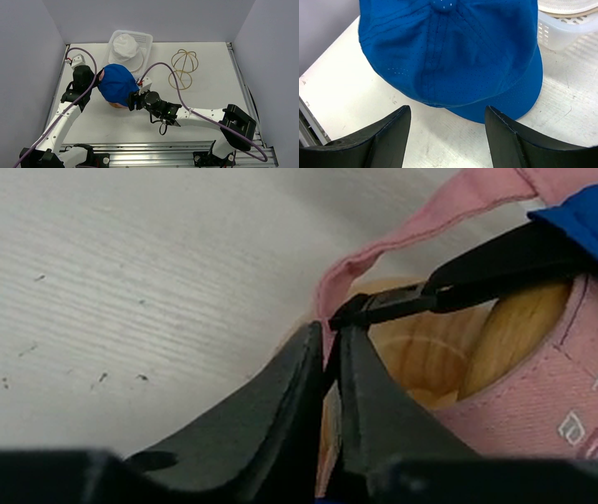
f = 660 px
With respect to the fingers, the pink cap @ x=561, y=372 is located on the right.
Measured from the camera, the pink cap @ x=561, y=372 is 5.2 inches away.
